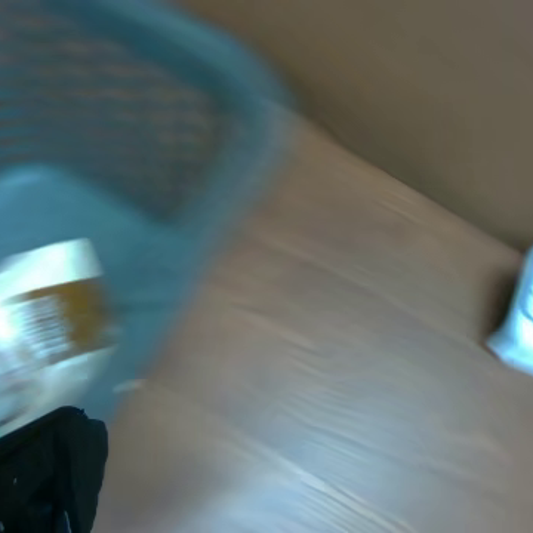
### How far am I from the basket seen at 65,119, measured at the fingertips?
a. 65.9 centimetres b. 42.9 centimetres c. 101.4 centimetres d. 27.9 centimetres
b

